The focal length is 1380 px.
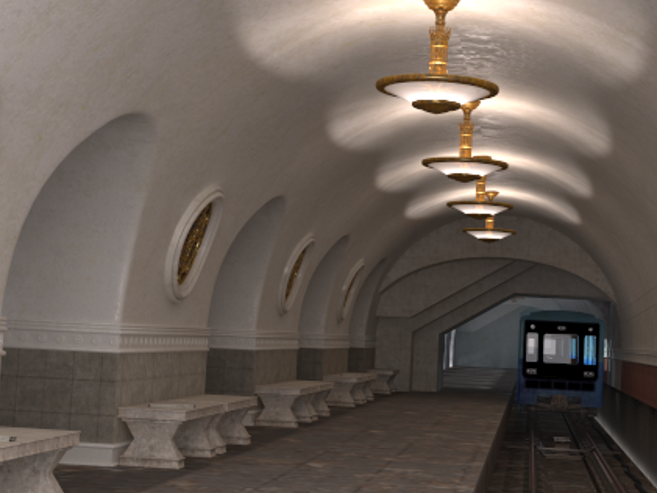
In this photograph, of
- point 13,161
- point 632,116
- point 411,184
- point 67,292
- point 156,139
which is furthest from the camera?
point 411,184

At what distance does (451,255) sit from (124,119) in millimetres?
19822

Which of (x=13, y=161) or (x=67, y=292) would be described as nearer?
(x=13, y=161)

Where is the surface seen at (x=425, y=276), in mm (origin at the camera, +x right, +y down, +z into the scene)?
(2197, 687, 31259)

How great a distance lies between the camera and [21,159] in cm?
911

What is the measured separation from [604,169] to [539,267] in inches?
595

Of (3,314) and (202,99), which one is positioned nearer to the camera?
(202,99)

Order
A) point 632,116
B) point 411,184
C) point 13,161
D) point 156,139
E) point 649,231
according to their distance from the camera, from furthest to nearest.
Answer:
point 411,184 → point 649,231 → point 632,116 → point 156,139 → point 13,161

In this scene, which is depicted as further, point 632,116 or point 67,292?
point 632,116

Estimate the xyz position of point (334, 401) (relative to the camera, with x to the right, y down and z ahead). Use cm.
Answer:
(12, 268, 2394)

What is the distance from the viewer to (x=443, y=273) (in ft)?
102

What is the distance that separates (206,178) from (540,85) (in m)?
3.62

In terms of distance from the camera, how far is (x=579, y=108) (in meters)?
14.6

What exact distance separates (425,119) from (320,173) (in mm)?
1487

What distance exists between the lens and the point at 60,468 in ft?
38.3

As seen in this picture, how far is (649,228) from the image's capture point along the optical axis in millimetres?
18131

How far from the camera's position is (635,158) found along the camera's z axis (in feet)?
49.4

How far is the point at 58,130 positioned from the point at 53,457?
7.18 ft

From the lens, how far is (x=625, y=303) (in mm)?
27682

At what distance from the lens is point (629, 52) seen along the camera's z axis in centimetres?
1099

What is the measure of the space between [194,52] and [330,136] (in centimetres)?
550

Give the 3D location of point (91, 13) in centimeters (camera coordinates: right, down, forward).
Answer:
(-147, -145, 863)

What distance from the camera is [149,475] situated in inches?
453
